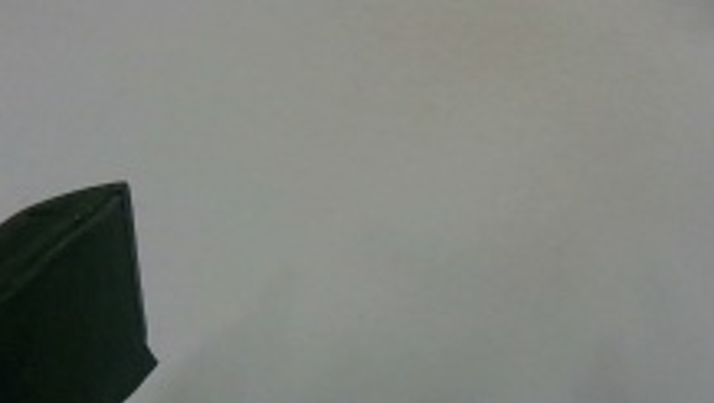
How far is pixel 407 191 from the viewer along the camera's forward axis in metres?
0.220

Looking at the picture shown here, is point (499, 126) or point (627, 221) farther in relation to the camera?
point (499, 126)

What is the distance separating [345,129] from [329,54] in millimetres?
46

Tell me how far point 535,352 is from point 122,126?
0.507ft

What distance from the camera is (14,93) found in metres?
0.260

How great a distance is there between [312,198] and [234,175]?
0.089 ft

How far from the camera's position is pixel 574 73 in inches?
10.28

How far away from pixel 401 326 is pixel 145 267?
0.240 ft

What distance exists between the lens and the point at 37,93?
0.851ft

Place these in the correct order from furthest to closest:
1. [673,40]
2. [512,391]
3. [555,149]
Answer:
[673,40] > [555,149] > [512,391]

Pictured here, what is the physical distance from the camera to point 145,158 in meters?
0.234

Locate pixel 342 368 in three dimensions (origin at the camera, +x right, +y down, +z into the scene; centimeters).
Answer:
(-0.3, 4.1, 17.7)

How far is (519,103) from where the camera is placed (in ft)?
0.817

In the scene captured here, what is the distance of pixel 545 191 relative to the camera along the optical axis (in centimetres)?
21.8

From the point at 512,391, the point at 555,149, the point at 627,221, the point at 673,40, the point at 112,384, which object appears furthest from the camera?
the point at 673,40

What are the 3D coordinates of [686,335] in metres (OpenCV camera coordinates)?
(0.086, 0.035, 0.180)

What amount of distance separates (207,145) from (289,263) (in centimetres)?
5.9

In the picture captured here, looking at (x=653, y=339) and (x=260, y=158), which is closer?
(x=653, y=339)

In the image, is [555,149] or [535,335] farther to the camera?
[555,149]

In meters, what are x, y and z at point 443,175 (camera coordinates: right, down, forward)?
(0.028, -0.008, 0.224)

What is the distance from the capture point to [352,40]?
279mm

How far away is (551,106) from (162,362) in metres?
0.154

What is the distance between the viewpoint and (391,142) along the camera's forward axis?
0.236 m
